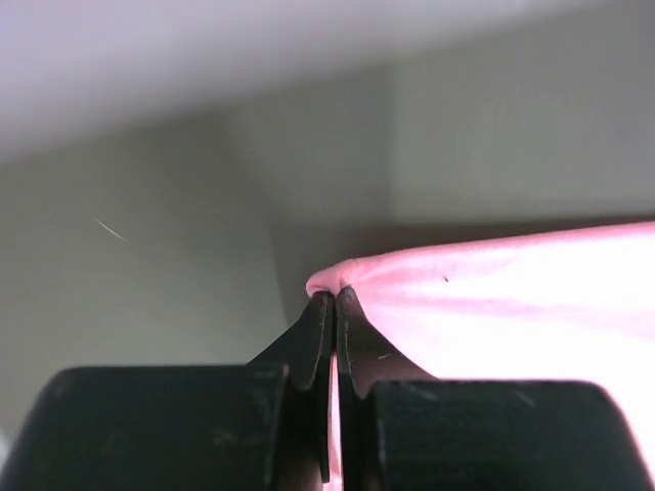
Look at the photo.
depth of point x=143, y=395
Roughly is fine.
Answer:
0.03 metres
Is the camera closer to point x=171, y=208 than to point x=553, y=61? Answer yes or no.
Answer:
no
What's the distance from my viewpoint to point x=577, y=231? Roughly is fine.
Answer:
0.15 metres
